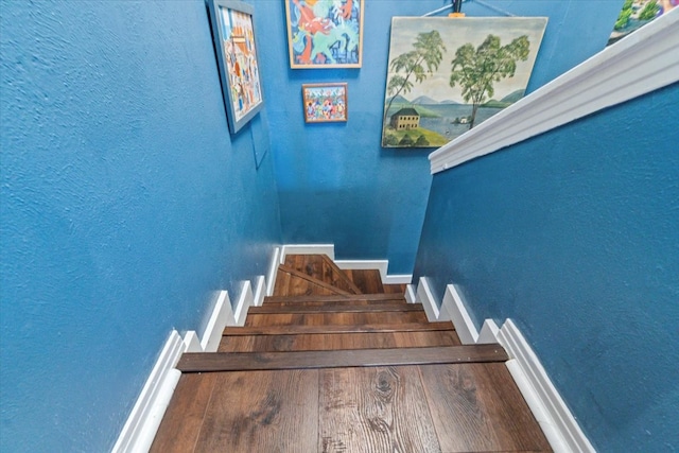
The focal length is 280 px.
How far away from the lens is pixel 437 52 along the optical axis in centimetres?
203

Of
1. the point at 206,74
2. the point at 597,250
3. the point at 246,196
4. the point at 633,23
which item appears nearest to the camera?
the point at 597,250

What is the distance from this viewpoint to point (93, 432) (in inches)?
20.8

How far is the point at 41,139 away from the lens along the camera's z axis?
1.40 ft

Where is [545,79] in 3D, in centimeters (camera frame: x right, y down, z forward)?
(161, -115, 220)

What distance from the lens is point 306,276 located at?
2.58 m

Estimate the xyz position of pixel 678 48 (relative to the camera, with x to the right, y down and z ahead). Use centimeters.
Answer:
(53, -28, 44)

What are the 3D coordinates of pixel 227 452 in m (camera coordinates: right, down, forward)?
(-0.26, 0.53, 0.66)

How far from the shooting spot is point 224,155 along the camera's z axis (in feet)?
4.17

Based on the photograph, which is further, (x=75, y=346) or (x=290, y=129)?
(x=290, y=129)

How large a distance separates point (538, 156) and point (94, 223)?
1.08 m

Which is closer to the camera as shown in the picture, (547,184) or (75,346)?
(75,346)

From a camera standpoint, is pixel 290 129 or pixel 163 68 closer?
pixel 163 68

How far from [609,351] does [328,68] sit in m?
2.20

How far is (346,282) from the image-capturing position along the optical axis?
2.80 metres

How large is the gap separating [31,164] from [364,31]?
2.14 m

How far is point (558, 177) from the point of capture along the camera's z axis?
0.73 metres

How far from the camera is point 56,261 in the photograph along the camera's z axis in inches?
17.6

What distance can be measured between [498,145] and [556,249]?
0.45 metres

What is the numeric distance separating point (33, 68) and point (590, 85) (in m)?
1.02

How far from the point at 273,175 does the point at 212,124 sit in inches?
55.7

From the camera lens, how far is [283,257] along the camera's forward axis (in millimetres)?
2930

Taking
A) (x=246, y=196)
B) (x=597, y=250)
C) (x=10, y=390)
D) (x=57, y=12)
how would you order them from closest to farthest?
(x=10, y=390)
(x=57, y=12)
(x=597, y=250)
(x=246, y=196)
